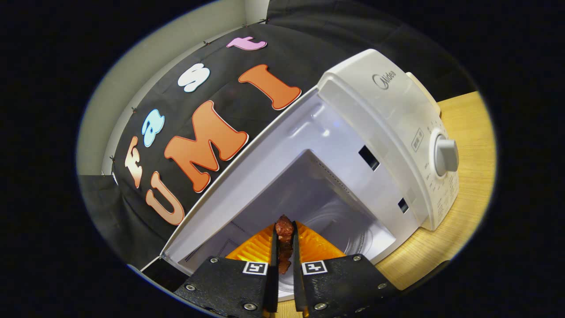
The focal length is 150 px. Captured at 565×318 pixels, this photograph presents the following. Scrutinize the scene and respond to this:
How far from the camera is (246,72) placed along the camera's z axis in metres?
0.48

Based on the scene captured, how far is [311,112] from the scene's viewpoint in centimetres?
9.2

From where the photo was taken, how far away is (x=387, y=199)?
10.2 cm

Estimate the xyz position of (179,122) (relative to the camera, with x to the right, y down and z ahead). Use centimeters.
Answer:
(-47.2, -20.7, 47.6)

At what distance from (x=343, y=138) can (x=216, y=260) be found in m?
0.13

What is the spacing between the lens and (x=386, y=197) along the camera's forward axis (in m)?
0.10

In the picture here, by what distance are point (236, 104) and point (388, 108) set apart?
21.24 inches

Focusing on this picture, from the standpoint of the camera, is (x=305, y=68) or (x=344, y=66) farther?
(x=305, y=68)

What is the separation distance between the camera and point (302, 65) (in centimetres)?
49.0

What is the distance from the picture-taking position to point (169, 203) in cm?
48.7

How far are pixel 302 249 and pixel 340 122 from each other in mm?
109

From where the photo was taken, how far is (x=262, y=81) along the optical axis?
48.6 centimetres

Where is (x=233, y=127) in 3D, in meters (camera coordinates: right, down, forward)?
(-0.190, -0.148, 0.486)

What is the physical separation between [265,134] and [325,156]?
46mm

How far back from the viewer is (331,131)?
94 millimetres

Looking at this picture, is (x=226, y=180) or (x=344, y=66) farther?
(x=226, y=180)

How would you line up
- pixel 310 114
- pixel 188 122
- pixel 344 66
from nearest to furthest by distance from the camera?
pixel 344 66 < pixel 310 114 < pixel 188 122
